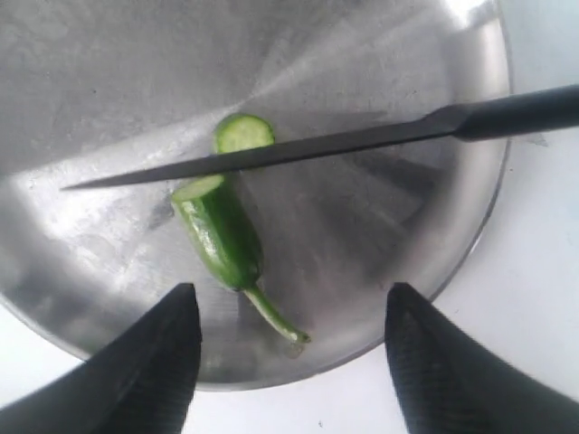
The side-to-side move that centers the gripper on the cut slice @ (242, 133) is 0.022 m left.
The axial distance from the jaws to the cut slice @ (242, 133) is 0.094 m.
In the end effector frame, the vertical misalignment between the approach axis and the cut slice @ (242, 133) is 0.029 m up.
